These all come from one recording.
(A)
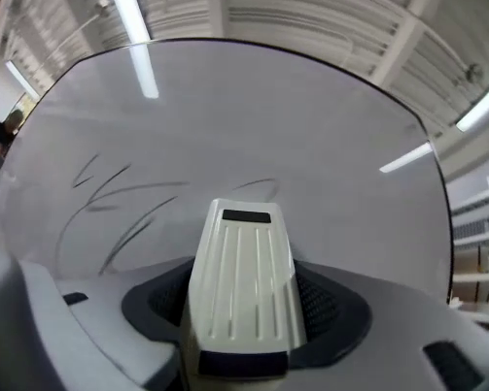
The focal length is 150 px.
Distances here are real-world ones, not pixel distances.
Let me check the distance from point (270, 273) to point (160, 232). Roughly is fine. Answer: ~4 in
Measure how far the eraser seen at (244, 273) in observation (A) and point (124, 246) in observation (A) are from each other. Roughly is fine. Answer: ~4 in
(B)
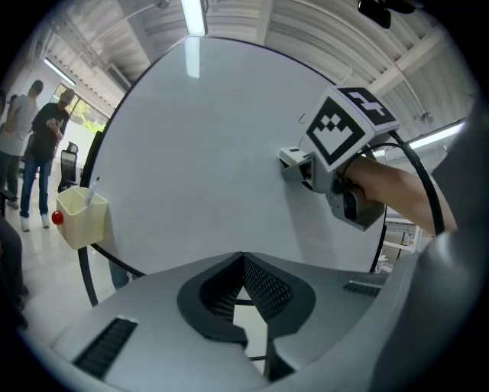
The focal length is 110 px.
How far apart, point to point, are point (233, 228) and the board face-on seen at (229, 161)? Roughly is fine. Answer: ~6 in
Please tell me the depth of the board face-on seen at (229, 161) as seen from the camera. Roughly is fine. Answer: ~9 in
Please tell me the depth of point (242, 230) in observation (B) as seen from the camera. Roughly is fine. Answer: ~9 in
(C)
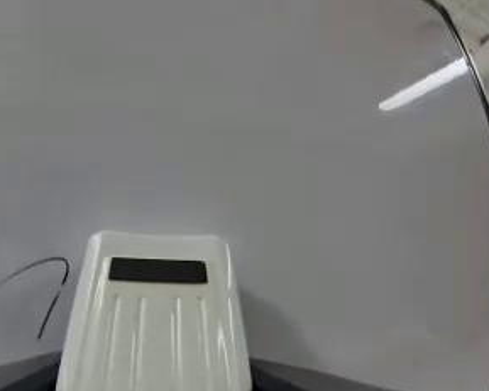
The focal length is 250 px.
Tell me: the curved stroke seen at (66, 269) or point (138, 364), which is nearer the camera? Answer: Point (138, 364)
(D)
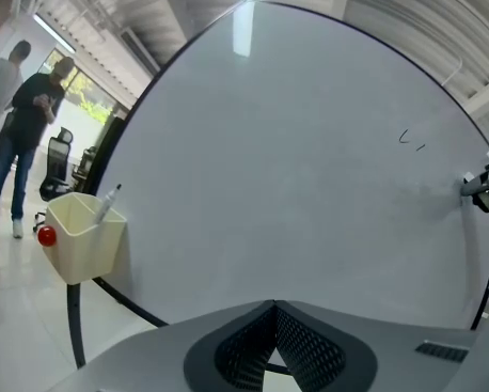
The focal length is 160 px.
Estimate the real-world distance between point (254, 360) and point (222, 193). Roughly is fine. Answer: ~9 in
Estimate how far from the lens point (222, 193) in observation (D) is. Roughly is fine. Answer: ~10 in
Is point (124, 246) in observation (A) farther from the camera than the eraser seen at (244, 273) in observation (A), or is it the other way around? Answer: Point (124, 246) in observation (A)
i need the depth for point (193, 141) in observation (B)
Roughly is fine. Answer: ~9 in
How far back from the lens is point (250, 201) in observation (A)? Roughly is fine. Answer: ~5 in
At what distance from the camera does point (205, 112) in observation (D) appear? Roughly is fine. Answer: ~11 in
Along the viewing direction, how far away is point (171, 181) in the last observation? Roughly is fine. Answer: ~11 in
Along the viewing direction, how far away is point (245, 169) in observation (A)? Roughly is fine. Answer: ~5 in
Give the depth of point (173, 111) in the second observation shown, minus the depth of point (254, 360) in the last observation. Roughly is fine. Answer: 6 in
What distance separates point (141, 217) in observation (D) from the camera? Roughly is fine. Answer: ~11 in
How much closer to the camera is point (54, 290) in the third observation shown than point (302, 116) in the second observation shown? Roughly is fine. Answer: 7 in
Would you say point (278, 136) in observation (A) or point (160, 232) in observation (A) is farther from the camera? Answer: Point (278, 136) in observation (A)
